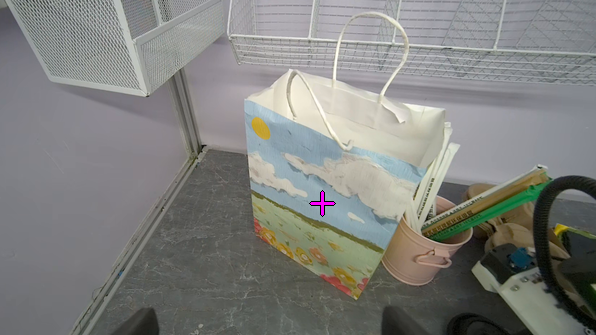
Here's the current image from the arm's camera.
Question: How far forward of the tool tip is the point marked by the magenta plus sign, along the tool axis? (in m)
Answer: 0.206 m.

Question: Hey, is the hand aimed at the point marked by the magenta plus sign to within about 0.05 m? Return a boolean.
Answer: False

